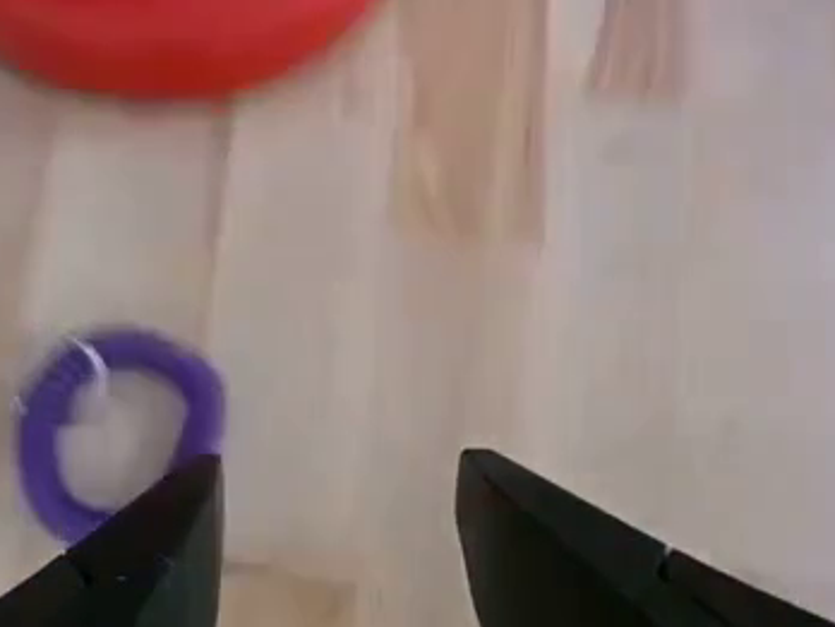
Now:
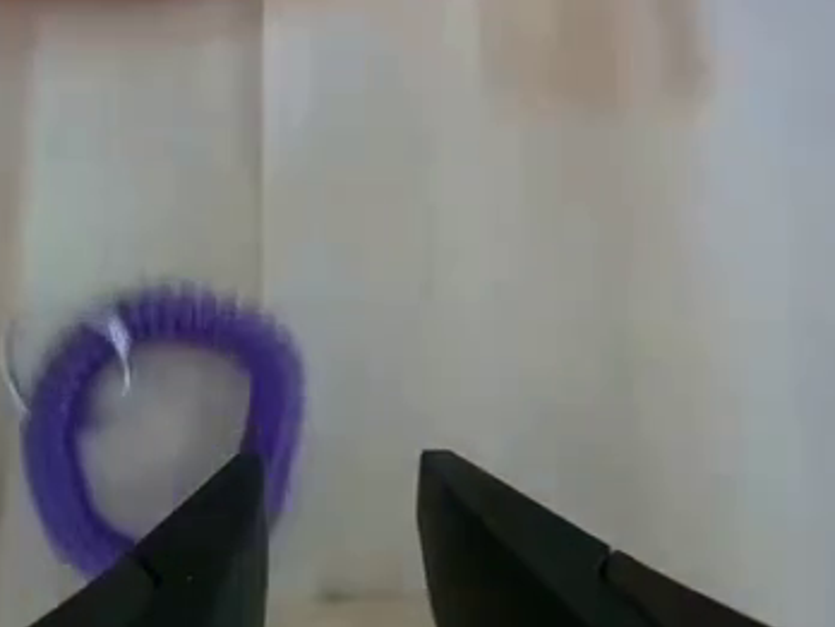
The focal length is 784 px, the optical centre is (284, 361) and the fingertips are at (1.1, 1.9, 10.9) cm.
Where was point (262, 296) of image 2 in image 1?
[206, 345]
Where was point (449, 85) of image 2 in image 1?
[362, 212]
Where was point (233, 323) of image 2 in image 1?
[182, 362]
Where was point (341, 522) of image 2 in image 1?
[242, 514]
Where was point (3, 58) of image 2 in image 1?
[29, 143]
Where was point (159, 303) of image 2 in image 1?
[127, 340]
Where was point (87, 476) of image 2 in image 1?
[60, 462]
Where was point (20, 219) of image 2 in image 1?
[31, 264]
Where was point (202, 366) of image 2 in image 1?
[153, 391]
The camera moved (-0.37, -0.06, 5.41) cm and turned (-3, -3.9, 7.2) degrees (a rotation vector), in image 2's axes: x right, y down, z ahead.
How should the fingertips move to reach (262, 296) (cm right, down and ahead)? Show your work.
In image 1: (206, 345)
Lens distortion: small
Corrected for the turn = (206, 345) rotated by (3, 3.9, -7.2) degrees = (255, 311)
Parallax in y = 311 - 296 = 15 px
Pixels from centre = 311 - 361 = -50 px
Depth = (focal length * move down - pixels from centre * move ahead) / parallax = (784 * (-0.06) - (-50) * 5.41) / 15 = (-47.04 - (-270.5)) / 15 = 223.46 / 15 = 14.9 cm
Right of the camera = (x - centre x) * depth / focal length = (262 - 284) * 14.9 / 784 = -0.4 cm
Down from the camera = (y - centre y) * depth / focal length = (296 - 361) * 14.9 / 784 = -1.2 cm
Offset = (right, down, depth) - fingertips = (-0.4, -1.2, 14.9) - (1.1, 1.9, 10.9) = (-1.5, -3.1, 4.0) cm
Is that point where the fingertips would close? no
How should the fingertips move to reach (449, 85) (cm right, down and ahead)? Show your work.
In image 1: (362, 212)
Lens distortion: small
Corrected for the turn = (362, 212) rotated by (3, 3.9, -7.2) degrees = (395, 155)
Parallax in y = 155 - 85 = 70 px
Pixels from centre = 155 - 361 = -206 px
Depth = (focal length * move down - pixels from centre * move ahead) / parallax = (784 * (-0.06) - (-206) * 5.41) / 70 = (-47.04 - (-1114.46)) / 70 = 1067.42 / 70 = 15.2 cm
Right of the camera = (x - centre x) * depth / focal length = (449 - 284) * 15.2 / 784 = 3.2 cm
Down from the camera = (y - centre y) * depth / focal length = (85 - 361) * 15.2 / 784 = -5.4 cm
Offset = (right, down, depth) - fingertips = (3.2, -5.4, 15.2) - (1.1, 1.9, 10.9) = (2.1, -7.3, 4.3) cm
Is that point where the fingertips would close? no
